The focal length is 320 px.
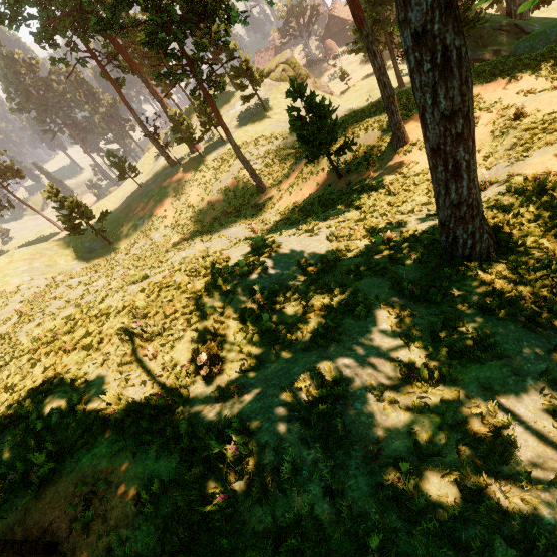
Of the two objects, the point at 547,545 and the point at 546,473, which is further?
the point at 546,473

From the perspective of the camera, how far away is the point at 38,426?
668 cm

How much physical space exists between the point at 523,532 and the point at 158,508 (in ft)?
16.1

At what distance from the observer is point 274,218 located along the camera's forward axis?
79.9ft

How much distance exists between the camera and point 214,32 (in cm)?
2068

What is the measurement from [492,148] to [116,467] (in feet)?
54.5

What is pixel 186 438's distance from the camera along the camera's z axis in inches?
216

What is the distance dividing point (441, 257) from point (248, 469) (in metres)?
7.14

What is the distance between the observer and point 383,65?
14.4m

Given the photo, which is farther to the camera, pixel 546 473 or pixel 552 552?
pixel 546 473

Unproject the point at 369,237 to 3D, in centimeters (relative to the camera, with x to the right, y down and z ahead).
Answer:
(307, -140, 1087)

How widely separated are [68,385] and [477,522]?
26.8 ft

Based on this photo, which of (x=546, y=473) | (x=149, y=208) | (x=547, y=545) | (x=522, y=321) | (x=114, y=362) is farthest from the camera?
(x=149, y=208)

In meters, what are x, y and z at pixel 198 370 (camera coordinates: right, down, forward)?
(-1.79, 2.05, 7.17)

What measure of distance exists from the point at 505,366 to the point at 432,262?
3520mm

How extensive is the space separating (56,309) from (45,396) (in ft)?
52.4

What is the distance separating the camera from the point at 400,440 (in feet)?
17.2

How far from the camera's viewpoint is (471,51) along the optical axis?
26.7m

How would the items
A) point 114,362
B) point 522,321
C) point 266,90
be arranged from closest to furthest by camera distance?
point 522,321 < point 114,362 < point 266,90

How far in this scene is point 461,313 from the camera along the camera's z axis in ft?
23.7

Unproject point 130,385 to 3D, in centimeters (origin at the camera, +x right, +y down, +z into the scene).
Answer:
(-332, 241, 722)

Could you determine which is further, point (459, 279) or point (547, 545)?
point (459, 279)

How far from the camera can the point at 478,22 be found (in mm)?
24900
